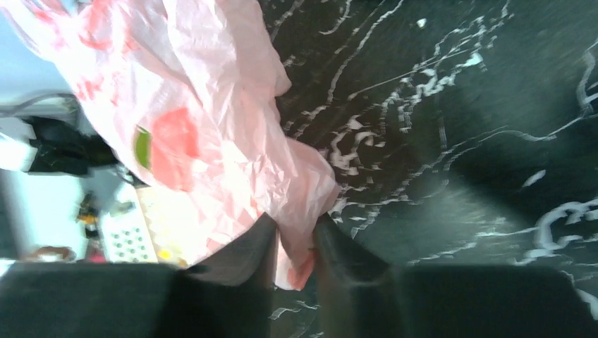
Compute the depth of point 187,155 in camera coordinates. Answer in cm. 18 cm
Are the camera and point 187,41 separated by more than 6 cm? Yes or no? yes
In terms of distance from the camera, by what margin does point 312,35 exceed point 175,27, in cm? 10 cm
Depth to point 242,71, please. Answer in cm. 13 cm
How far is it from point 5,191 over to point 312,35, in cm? 132 cm
